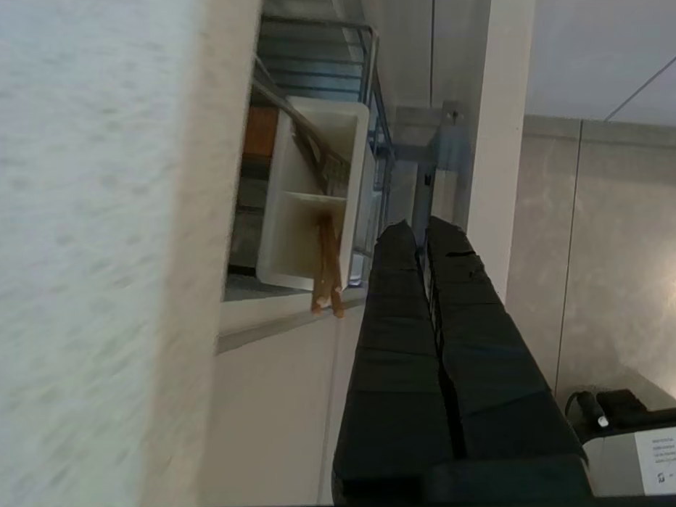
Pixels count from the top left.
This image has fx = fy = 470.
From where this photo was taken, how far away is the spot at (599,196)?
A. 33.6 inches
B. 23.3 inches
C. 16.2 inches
A
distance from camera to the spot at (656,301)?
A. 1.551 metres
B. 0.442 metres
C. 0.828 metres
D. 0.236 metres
C
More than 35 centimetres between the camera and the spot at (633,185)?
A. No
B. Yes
B
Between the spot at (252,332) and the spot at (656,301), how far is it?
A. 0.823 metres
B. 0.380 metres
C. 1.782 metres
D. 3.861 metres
A
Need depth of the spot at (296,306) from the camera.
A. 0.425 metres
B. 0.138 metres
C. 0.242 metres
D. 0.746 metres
A
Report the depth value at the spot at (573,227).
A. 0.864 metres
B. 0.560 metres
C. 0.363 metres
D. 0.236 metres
A
